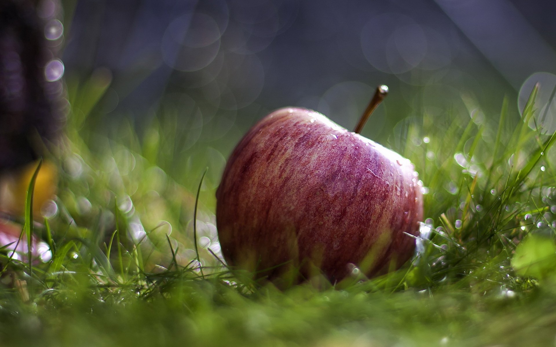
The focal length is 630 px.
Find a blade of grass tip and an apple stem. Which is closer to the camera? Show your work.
Blade of grass tip: at (30, 217), depth ≈ 20.8 cm
Apple stem: at (372, 106), depth ≈ 26.2 cm
Depths: 20.8 < 26.2
Closer to the camera: blade of grass tip
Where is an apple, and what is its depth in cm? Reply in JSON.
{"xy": [316, 199], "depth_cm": 22.1}
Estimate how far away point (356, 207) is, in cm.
22.1
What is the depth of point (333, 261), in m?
0.224
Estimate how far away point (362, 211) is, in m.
0.222
